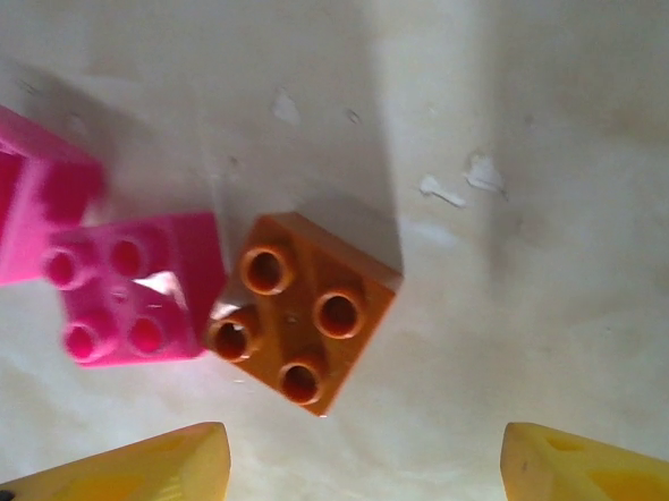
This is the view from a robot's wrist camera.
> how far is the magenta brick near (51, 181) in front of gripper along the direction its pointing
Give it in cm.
Something like 2.9 cm.
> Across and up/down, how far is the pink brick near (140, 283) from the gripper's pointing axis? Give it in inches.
In the gripper frame, pointing the fingers straight at the pink brick near (140, 283) calls for a shift of 1.9 in to the left and 1.2 in up.
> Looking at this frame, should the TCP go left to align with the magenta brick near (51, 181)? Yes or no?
yes
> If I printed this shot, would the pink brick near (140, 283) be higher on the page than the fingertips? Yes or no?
Yes.
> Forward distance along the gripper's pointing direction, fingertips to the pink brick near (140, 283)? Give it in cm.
Close to 1.6 cm.
